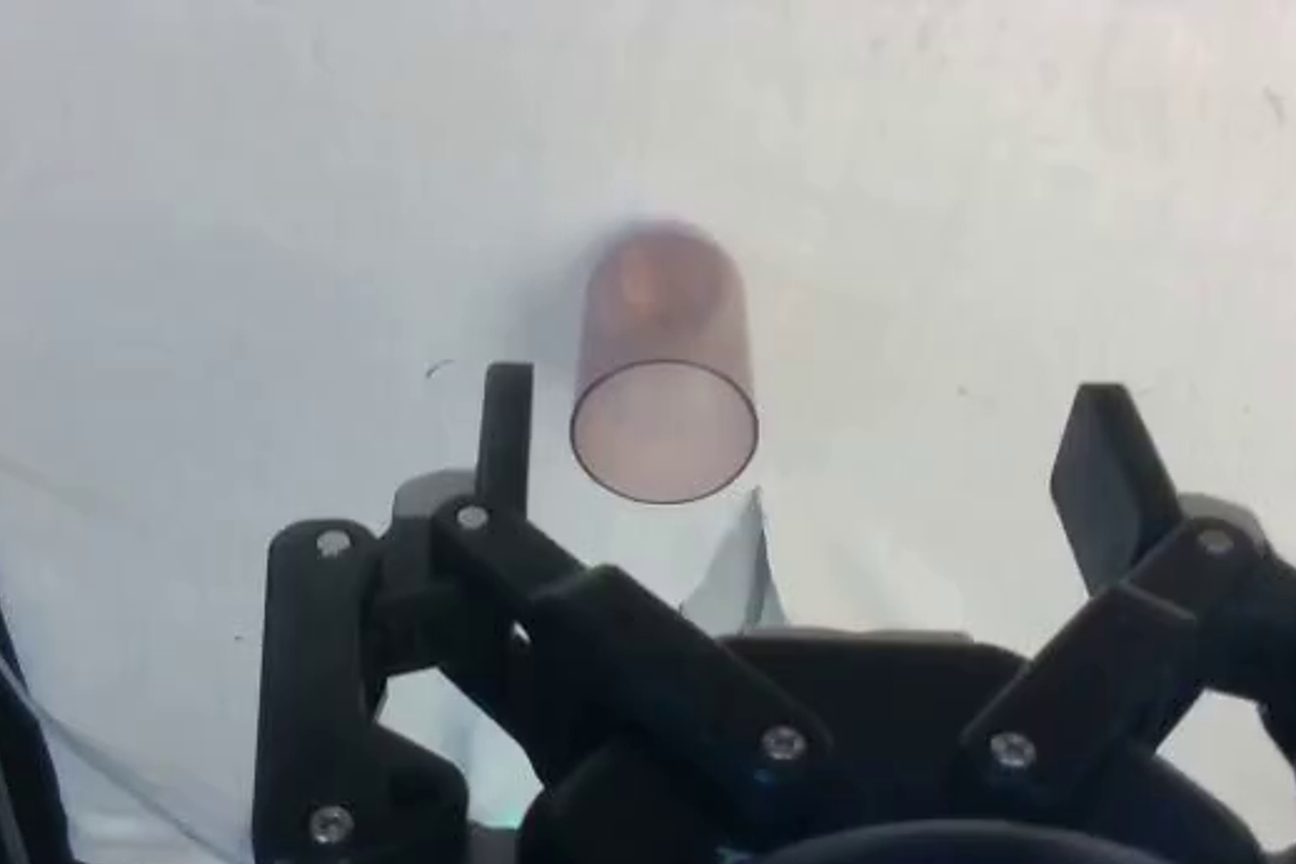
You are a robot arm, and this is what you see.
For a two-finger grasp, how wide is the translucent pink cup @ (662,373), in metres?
Roughly 0.062 metres.
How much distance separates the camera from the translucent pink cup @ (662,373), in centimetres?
52.9 centimetres from the camera.
